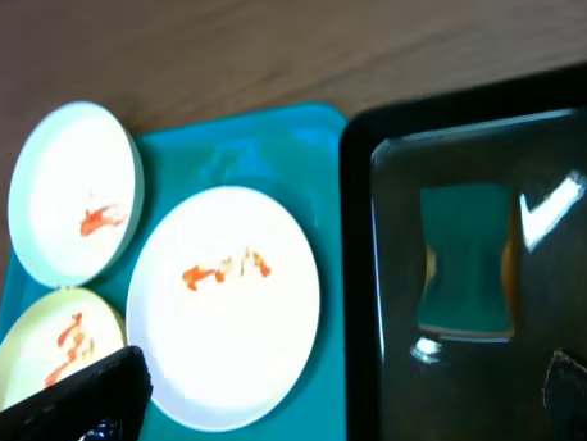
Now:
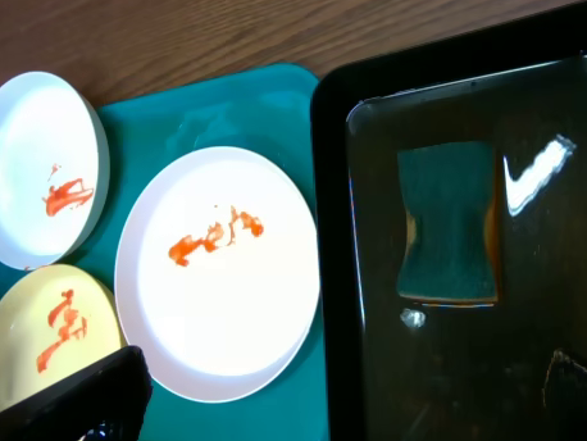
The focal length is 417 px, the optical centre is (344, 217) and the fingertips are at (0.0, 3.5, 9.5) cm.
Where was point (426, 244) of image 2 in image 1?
[445, 278]
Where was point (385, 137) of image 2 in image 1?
[408, 175]
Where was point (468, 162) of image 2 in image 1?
[486, 202]
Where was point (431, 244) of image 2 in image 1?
[450, 278]
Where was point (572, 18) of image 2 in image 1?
[585, 73]
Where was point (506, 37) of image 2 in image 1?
[524, 88]
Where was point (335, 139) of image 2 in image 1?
[360, 174]
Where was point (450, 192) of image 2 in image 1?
[469, 230]
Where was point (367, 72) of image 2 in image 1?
[391, 114]
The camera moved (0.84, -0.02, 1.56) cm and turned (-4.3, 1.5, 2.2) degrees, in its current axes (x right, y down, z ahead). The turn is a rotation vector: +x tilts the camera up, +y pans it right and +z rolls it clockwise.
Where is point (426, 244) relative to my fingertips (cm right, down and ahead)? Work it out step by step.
Same point in image 1: (445, 278)
Lens distortion: small
Without the rotation = (445, 278) rotated by (4.3, -1.5, -2.2) degrees = (434, 242)
Shift in x = 434 − 426 = 8 px, too small to triangulate
Depth by eye ≈ 25.3 cm
Right of the camera = (x − centre x) × depth ÷ focal length = (426 − 344) × 25.3 ÷ 417 = 5.0 cm
Down from the camera = (y − centre y) × depth ÷ focal length = (244 − 217) × 25.3 ÷ 417 = 1.6 cm
Offset = (right, down, depth) − fingertips = (5.0, 1.6, 25.3) − (0.0, 3.5, 9.5) = (5.0, -1.9, 15.8) cm
Between the fingers? no
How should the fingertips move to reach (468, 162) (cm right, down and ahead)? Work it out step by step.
Same point in image 1: (486, 202)
Lens distortion: small
Without the rotation = (486, 202) rotated by (4.3, -1.5, -2.2) degrees = (473, 166)
Shift in x = 473 − 468 = 5 px, too small to triangulate
Depth by eye ≈ 23.8 cm
Right of the camera = (x − centre x) × depth ÷ focal length = (468 − 344) × 23.8 ÷ 417 = 7.1 cm
Down from the camera = (y − centre y) × depth ÷ focal length = (162 − 217) × 23.8 ÷ 417 = -3.1 cm
Offset = (right, down, depth) − fingertips = (7.1, -3.1, 23.8) − (0.0, 3.5, 9.5) = (7.1, -6.6, 14.3) cm
Between the fingers? no
